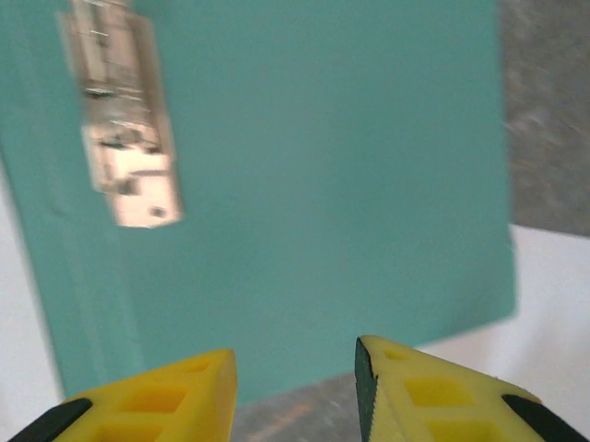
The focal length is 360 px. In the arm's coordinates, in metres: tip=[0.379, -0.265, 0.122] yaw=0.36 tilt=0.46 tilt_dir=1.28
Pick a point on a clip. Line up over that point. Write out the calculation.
Clip: at (124, 129)
Where the gripper would land: (241, 272)
Error right in the image ≈ -0.054 m
Error up in the image ≈ 0.074 m
Image right, in the arm's axes = (cos(yaw), sin(yaw)) = (cos(0.36), sin(0.36)) = (0.936, 0.352)
Image up, in the arm's axes = (-sin(yaw), cos(yaw)) = (-0.352, 0.936)
Move = error right · image right + error up · image up = -0.054 · (0.936, 0.352) + 0.074 · (-0.352, 0.936) = (-0.077, 0.050) m
New position = tip + move = (0.379, -0.265) + (-0.077, 0.050) = (0.302, -0.215) m
Distance to move = √((-0.077)² + 0.050²) = 0.092 m
Lined up to begin with (within 0.02 m)? 0.092 ≥ 0.02, so no
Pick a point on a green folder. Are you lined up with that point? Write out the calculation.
Green folder: at (323, 166)
Where the gripper would land: (241, 272)
Error right in the image ≈ 0.046 m
Error up in the image ≈ 0.055 m
Image right, in the arm's axes = (cos(yaw), sin(yaw)) = (cos(0.36), sin(0.36)) = (0.936, 0.352)
Image up, in the arm's axes = (-sin(yaw), cos(yaw)) = (-0.352, 0.936)
Move = error right · image right + error up · image up = 0.046 · (0.936, 0.352) + 0.055 · (-0.352, 0.936) = (0.024, 0.068) m
New position = tip + move = (0.379, -0.265) + (0.024, 0.068) = (0.403, -0.197) m
Distance to move = √(0.024² + 0.068²) = 0.072 m
Lined up (within 0.02 m)? 0.072 ≥ 0.02, so no
